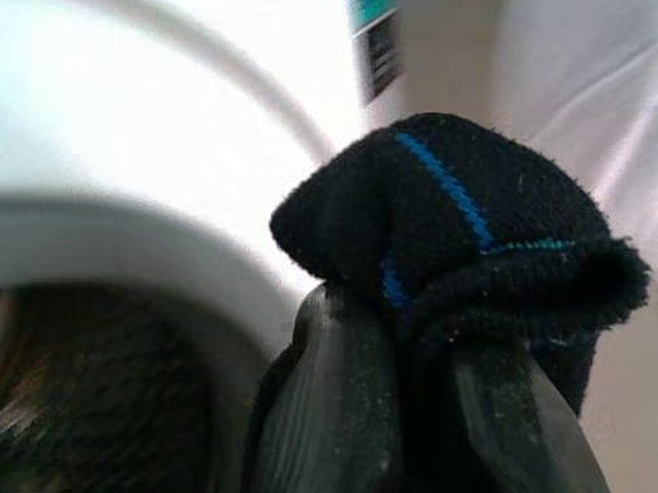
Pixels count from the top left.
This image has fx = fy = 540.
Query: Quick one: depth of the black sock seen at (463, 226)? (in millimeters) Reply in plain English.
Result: Roughly 65 mm.
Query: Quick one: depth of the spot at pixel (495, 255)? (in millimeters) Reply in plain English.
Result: Roughly 63 mm.
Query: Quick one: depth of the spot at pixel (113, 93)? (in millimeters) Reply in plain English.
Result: Roughly 156 mm.
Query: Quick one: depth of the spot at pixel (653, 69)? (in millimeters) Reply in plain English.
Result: Roughly 170 mm.
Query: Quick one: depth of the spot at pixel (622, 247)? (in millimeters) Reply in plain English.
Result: Roughly 62 mm.
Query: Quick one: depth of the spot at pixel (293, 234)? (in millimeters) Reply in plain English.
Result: Roughly 93 mm.
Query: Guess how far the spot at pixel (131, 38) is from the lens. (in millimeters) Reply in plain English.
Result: Roughly 153 mm from the viewpoint.
